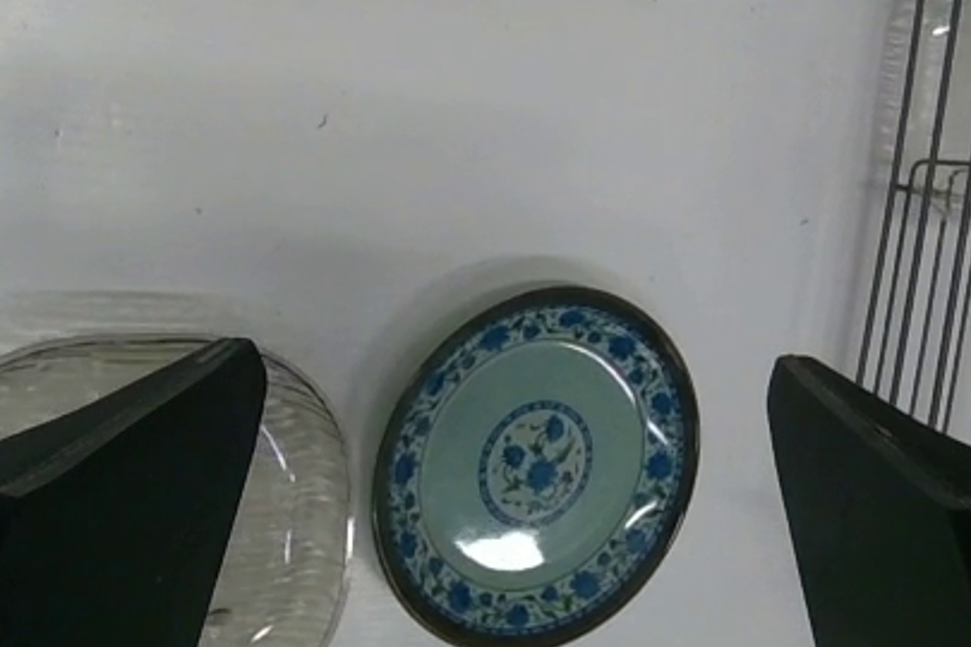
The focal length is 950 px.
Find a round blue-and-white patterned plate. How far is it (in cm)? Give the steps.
Location: (535, 473)
Endpoints: (450, 640), (621, 299)
Size in the image = sqrt((621 - 450)^2 + (640 - 299)^2) = 381 px
Physical size: about 15.0 cm
Distance from the camera = focal length * physical size / size in the image = 950 * 15.0 / 381 = 37.4 cm
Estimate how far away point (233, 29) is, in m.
0.311
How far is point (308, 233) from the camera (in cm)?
33.2
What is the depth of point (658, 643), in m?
0.437
